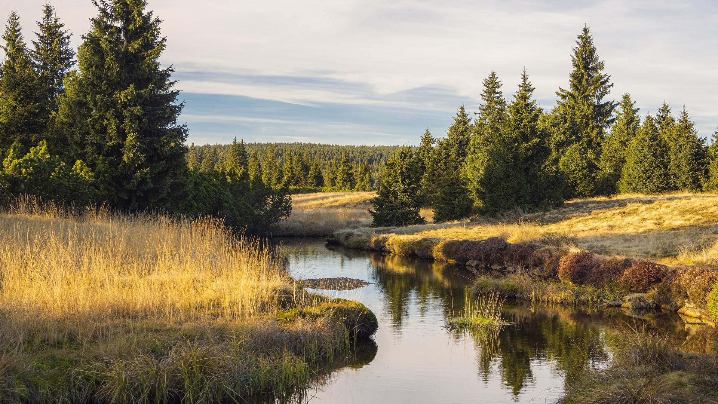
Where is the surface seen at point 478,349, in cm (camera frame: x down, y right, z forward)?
(313, 255, 1066)

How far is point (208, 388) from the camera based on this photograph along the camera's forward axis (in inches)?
281

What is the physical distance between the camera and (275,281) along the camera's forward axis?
12133 millimetres

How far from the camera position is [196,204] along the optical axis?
27.7 m

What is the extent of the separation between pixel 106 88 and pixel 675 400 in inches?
935

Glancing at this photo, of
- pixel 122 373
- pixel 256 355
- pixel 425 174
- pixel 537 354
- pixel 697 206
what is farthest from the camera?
pixel 425 174

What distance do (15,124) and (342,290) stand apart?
666 inches

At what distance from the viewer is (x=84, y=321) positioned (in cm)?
813

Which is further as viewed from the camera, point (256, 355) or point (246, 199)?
point (246, 199)

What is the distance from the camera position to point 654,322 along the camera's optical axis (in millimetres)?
12477

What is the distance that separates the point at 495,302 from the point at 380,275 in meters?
7.28

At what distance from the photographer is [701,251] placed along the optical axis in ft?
55.5

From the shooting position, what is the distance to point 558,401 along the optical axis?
7.57 metres

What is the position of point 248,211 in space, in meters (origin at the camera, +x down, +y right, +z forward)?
(0.67, -7.77, 35.41)

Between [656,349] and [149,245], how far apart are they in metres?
12.0

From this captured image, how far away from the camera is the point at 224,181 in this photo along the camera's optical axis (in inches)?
1544

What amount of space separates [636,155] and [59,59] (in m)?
42.1

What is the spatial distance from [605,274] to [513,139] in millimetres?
17501

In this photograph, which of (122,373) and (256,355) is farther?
(256,355)

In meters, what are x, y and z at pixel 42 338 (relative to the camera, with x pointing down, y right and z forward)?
(2.09, -4.83, 7.66)

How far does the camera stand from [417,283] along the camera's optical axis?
19.4m

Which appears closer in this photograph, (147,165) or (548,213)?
(147,165)

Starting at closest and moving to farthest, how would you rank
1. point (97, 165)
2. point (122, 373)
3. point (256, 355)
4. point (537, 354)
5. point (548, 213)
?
point (122, 373), point (256, 355), point (537, 354), point (97, 165), point (548, 213)
